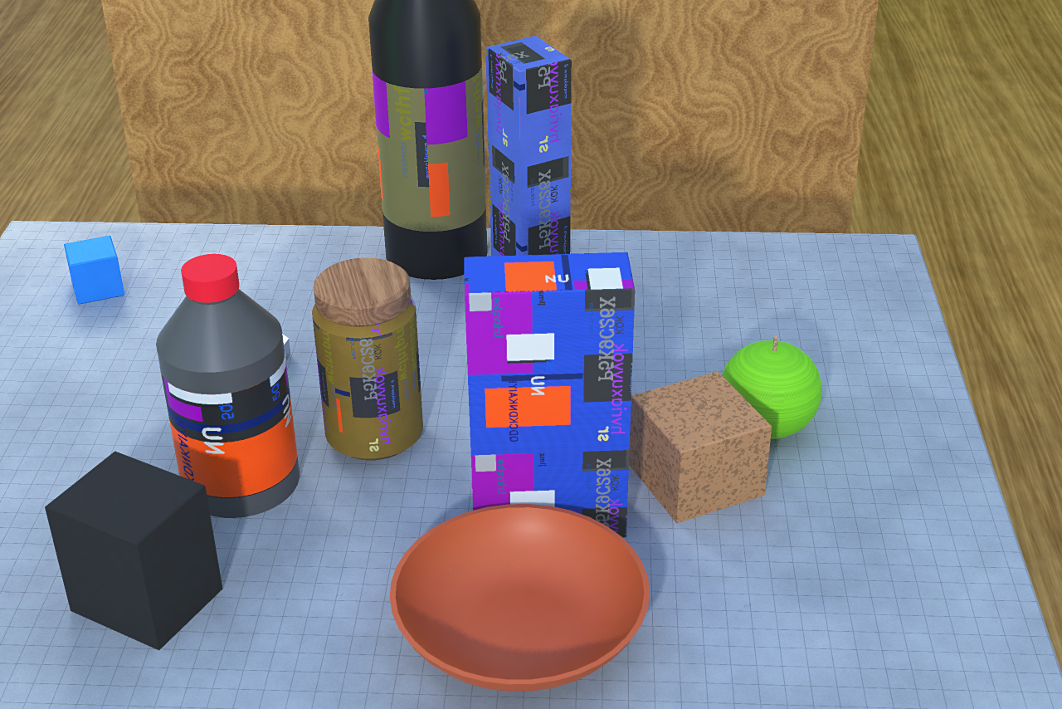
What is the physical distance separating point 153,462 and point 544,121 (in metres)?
0.325

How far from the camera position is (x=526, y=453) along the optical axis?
2.678 ft

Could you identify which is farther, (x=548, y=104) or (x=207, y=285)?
(x=548, y=104)

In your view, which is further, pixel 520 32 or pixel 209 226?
pixel 520 32

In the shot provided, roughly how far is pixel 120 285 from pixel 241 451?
0.277 meters

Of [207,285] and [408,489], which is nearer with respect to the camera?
[207,285]

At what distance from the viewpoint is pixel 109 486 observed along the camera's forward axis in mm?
778

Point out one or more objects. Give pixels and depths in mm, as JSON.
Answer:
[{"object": "box", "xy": [699, 446], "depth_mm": 838}, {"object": "bowl", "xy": [519, 596], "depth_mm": 810}]

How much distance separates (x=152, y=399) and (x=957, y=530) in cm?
50.7

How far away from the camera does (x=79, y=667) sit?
77.5cm

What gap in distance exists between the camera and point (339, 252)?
112.2cm

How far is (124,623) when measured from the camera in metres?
0.787

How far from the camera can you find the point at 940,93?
9.665ft

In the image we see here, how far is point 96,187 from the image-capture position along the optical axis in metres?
2.652

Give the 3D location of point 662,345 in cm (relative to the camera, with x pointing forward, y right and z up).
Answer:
(101.6, 8.9, 0.6)

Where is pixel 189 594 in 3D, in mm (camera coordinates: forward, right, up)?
(794, -181, -127)

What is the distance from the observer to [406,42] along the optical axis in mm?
988

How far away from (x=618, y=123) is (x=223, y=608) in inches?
30.50
